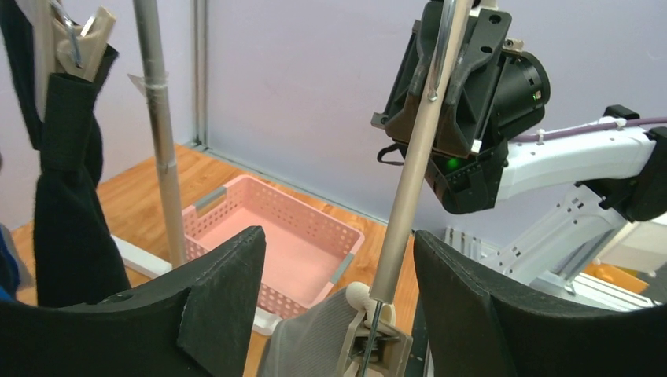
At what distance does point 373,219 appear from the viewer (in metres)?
0.890

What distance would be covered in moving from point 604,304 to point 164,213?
0.922 meters

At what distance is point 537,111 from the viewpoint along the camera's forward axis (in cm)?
31.0

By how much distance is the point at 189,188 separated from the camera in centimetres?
77.3

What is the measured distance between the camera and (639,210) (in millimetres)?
401

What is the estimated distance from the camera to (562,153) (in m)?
0.361

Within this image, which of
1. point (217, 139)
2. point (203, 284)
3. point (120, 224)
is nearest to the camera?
point (203, 284)

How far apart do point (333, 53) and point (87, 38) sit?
66.1 cm

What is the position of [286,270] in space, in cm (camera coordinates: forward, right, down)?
(64.3, -10.0, 14.9)

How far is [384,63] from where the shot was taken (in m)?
0.727

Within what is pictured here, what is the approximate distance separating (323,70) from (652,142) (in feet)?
1.979

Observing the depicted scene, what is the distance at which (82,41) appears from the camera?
0.143 m

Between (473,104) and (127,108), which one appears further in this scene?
(127,108)

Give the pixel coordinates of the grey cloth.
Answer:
(307,345)

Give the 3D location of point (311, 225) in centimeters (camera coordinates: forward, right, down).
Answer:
(69.6, -5.7, 6.8)

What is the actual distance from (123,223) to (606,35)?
0.940 m

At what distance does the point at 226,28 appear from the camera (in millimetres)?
803

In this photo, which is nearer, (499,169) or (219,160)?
(499,169)
